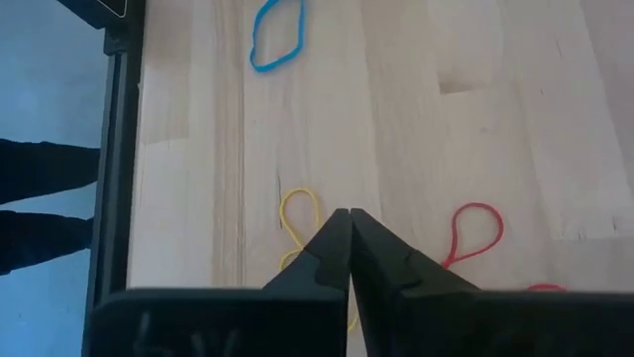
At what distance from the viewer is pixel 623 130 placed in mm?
188

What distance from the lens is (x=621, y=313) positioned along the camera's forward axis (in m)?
0.03

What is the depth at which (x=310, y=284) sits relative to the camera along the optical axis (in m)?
0.06

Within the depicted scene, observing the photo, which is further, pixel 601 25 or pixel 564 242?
pixel 601 25

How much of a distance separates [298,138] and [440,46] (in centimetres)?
11.7

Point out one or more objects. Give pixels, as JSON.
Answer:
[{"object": "yellow rubber band", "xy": [298, 214]}]

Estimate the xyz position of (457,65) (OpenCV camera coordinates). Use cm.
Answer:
(9.6, -7.4, 21.5)

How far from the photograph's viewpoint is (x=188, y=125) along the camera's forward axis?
0.24 metres

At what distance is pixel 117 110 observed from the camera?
0.26 m

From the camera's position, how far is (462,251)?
0.621 ft

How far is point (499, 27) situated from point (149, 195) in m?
0.27

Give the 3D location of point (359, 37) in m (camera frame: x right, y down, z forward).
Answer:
(0.032, -0.101, 0.234)

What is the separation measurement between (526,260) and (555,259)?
15 millimetres

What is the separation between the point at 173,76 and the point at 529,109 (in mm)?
258

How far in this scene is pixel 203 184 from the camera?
231 mm

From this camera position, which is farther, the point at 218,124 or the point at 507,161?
the point at 218,124

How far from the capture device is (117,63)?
26.9 cm
